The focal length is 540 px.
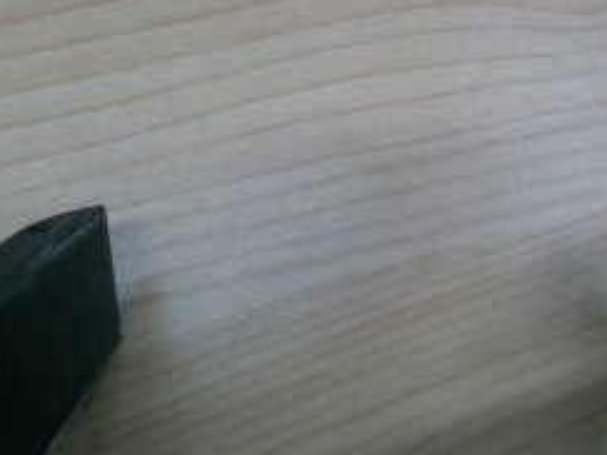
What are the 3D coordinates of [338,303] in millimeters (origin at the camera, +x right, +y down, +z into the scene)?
(8, 17, 124)

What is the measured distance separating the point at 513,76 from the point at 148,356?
116mm

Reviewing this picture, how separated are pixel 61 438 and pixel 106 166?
6.2cm

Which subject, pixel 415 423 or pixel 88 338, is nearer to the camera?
pixel 88 338

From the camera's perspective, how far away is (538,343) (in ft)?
0.405

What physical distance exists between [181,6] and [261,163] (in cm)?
5.1

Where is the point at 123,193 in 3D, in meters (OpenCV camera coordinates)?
(-0.042, -0.008, 0.129)

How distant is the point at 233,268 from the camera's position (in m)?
0.125

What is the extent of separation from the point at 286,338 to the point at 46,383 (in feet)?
0.184

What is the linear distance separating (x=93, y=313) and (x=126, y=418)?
0.131ft

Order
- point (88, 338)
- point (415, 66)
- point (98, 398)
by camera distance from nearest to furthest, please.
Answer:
point (88, 338) → point (98, 398) → point (415, 66)

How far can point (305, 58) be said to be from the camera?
14.2cm

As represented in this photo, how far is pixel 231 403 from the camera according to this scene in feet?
0.384

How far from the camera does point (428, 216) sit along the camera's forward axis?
0.131 meters

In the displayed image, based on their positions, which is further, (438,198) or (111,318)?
(438,198)

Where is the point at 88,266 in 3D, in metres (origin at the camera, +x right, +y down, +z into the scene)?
(-0.033, 0.006, 0.084)

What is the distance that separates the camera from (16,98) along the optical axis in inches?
5.30

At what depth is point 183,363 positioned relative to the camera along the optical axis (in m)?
0.119

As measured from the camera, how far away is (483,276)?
12.7cm

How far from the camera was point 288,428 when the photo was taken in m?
0.116

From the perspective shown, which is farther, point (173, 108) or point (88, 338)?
point (173, 108)

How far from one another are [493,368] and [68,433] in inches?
3.47

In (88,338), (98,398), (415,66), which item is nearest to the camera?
(88,338)
